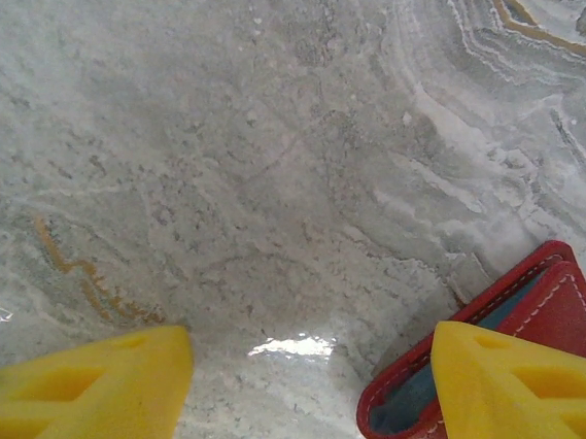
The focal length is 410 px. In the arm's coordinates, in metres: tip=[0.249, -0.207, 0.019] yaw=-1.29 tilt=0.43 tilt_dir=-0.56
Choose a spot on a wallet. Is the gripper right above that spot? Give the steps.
Wallet: pixel (541, 304)
Going straight down, the gripper lands at: (298, 329)
Offset right in the image ~ 0.060 m
Offset up in the image ~ 0.005 m
Image right, in the arm's axes = (cos(yaw), sin(yaw)) = (cos(-1.29), sin(-1.29)) = (0.277, -0.961)
Image up, in the arm's axes = (-sin(yaw), cos(yaw)) = (0.961, 0.277)
Move = offset right * image right + offset up * image up = 0.060 * (0.277, -0.961) + 0.005 * (0.961, 0.277) = (0.021, -0.056) m
Target = tip + move = (0.249, -0.207) + (0.021, -0.056) = (0.270, -0.263) m
Distance to move = sqrt(0.021**2 + (-0.056)**2) = 0.060 m
Lined up (within 0.02 m)? 0.060 >= 0.02, so no
